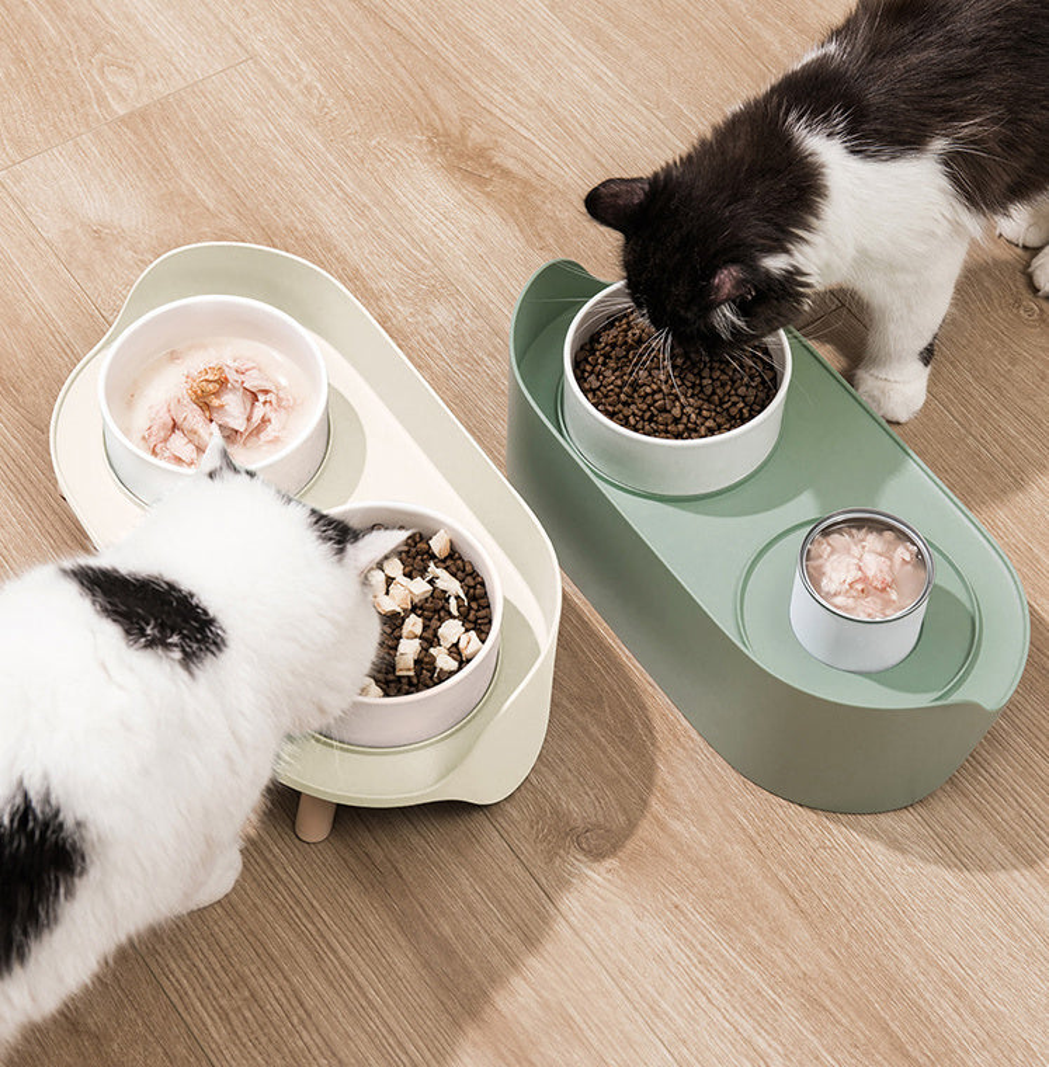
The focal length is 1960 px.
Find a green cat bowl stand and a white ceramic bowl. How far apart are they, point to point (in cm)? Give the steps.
Green cat bowl stand: pixel (747, 577), depth ≈ 113.4 cm
White ceramic bowl: pixel (455, 687), depth ≈ 104.2 cm
Difference across the image ≈ 17.5 cm
Depth difference = 113.4 − 104.2 = 9.2 cm
Straight-line distance = √(difference across the image² + depth difference²) = √(17.5² + 9.2²) = 19.8 cm
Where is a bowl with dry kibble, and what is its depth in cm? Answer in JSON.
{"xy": [424, 628], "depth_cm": 107.7}
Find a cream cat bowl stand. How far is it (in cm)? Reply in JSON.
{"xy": [358, 466], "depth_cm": 117.3}
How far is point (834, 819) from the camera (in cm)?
113.4
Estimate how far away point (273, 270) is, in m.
1.202
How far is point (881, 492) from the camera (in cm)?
115.9
